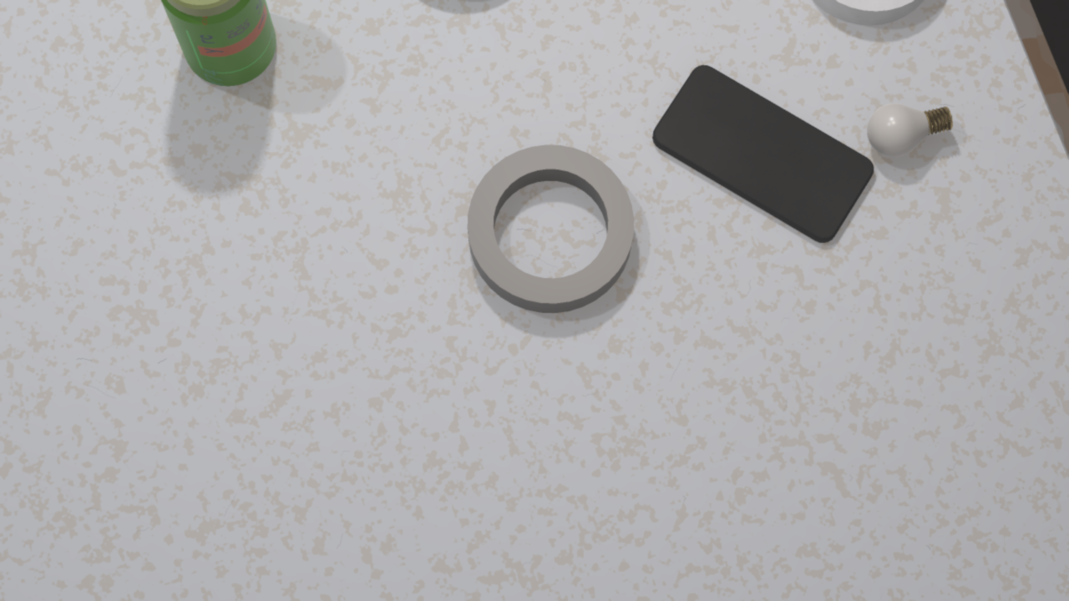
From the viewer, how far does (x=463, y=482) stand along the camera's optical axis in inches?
50.33

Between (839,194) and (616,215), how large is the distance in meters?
0.153

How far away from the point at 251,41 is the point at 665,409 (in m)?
0.364

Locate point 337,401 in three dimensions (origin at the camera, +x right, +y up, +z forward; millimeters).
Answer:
(-129, -67, 1293)

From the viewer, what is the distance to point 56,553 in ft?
4.149

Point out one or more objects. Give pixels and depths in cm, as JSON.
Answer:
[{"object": "phone", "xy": [763, 154], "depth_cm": 133.3}, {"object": "bulb", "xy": [904, 128], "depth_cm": 130.9}]

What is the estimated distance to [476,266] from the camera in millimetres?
1314

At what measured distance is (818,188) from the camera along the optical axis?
4.351 feet

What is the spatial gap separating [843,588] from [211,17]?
1.778ft

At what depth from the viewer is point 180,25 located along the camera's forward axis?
1.261 meters

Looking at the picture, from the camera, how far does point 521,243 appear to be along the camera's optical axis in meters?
1.323

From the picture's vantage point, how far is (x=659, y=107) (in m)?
1.350

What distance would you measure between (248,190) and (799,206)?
372 millimetres

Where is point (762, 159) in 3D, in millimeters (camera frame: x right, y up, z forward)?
(154, 95, 1332)

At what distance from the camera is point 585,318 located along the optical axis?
51.54 inches
